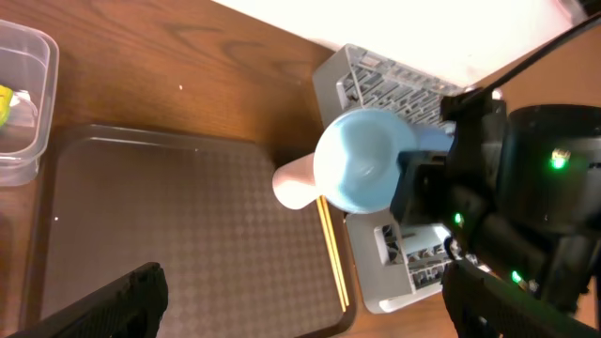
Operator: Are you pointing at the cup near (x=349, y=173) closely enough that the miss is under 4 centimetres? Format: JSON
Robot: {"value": false}
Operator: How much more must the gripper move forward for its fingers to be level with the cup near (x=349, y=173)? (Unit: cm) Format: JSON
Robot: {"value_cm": 22.7}
